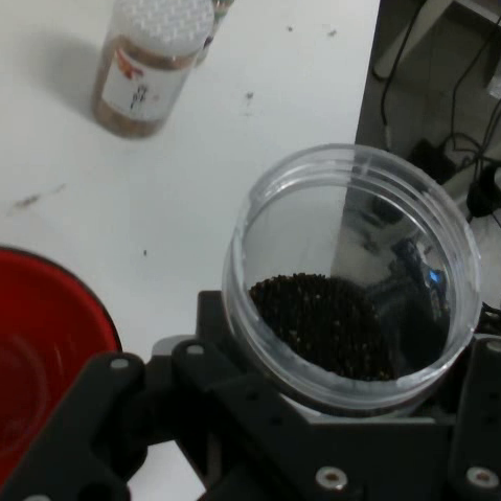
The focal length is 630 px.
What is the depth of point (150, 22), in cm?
39.6
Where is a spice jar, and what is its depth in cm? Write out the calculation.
Pixel: (156, 36)
Endpoints: (103, 51), (189, 74)
Apparent span = sqrt((189 - 103)^2 + (74 - 51)^2) = 89 px
Real span ≈ 6.0 cm
Depth = focal length * real span / apparent span = 630 * 6.0 / 89 = 42.5 cm
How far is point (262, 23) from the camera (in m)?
0.592
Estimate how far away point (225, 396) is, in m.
0.118
